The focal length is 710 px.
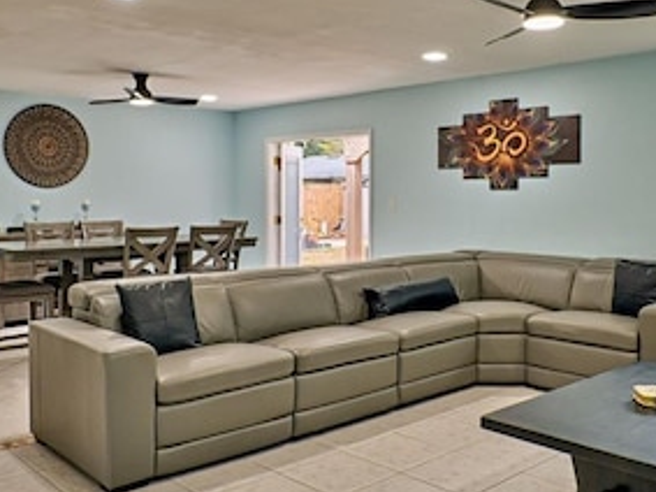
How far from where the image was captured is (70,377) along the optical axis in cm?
346

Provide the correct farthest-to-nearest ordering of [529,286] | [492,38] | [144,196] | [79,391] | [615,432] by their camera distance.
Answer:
[144,196] > [529,286] > [492,38] > [79,391] > [615,432]

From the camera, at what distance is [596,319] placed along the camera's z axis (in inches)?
192

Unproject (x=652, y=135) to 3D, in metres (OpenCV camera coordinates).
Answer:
(2.46, -0.85, 5.41)

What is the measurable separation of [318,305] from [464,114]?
282cm

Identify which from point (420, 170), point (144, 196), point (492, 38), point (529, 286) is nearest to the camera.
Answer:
point (492, 38)

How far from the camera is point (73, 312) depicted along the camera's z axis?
13.3 ft

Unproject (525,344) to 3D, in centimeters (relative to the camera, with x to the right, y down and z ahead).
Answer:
(137, 68, 504)

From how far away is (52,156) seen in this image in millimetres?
7577

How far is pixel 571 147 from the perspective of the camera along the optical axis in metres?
5.88

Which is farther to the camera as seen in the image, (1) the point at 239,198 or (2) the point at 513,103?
(1) the point at 239,198

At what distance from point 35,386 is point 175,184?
16.8ft

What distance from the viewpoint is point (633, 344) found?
456 centimetres

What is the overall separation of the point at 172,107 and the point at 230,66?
2.87 m

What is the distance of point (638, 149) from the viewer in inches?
216

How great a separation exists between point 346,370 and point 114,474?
1.45 meters

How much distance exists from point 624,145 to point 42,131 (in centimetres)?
572

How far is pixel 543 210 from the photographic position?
20.1 ft

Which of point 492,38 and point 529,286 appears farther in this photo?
point 529,286

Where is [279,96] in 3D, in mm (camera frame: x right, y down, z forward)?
(-539, -1646, 7679)

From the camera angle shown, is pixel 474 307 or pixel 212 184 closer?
pixel 474 307

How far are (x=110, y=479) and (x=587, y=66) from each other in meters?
4.71

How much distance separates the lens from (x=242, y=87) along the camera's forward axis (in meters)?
6.99
